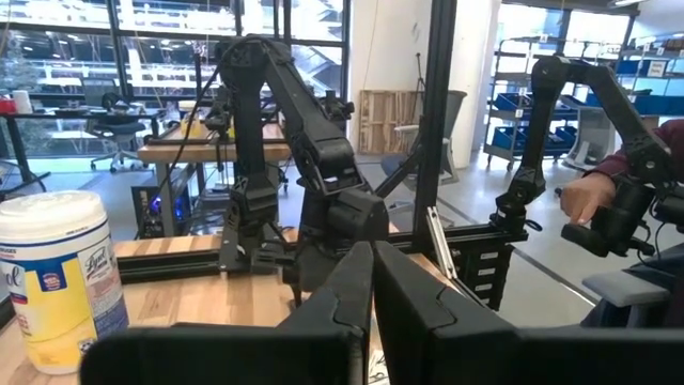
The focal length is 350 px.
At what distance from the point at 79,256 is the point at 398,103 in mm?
5084

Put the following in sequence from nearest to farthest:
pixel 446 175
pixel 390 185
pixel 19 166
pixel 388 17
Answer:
1. pixel 390 185
2. pixel 446 175
3. pixel 19 166
4. pixel 388 17

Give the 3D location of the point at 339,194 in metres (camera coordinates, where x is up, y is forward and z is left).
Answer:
(0.002, 0.454, 0.006)

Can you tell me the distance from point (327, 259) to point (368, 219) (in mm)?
83

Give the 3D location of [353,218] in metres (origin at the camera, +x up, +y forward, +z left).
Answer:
(-0.028, 0.431, -0.011)

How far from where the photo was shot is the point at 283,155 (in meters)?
1.878

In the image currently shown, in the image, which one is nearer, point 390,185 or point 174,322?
point 174,322

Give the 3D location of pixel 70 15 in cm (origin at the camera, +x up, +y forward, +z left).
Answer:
(184.8, 351.1, 281.0)

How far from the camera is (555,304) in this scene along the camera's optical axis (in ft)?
6.714

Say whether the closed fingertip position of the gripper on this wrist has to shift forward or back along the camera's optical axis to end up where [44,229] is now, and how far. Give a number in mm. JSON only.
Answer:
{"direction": "forward", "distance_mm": 268}

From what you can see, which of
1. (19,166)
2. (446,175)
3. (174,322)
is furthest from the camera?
(19,166)

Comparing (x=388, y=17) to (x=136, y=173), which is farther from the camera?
(x=388, y=17)

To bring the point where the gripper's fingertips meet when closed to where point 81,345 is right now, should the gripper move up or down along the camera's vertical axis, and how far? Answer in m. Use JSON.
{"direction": "down", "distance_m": 0.167}

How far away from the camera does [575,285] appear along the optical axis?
224.0 cm

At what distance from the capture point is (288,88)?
19.19 inches

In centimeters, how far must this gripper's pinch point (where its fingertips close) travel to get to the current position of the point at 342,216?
33.1

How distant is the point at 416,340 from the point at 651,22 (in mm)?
6523

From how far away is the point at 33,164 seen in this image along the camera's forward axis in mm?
3672

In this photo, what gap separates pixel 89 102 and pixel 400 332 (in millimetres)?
4688

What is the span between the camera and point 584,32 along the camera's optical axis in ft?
15.392

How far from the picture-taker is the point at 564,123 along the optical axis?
463.1 cm

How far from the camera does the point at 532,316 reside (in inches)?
76.09

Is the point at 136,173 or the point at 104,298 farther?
the point at 136,173

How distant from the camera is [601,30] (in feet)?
15.468

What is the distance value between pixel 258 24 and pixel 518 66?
342.8cm

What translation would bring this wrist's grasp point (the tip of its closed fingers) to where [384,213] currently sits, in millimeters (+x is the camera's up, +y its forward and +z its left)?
(-4, 345, -42)

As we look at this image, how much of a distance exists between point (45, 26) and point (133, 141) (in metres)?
1.379
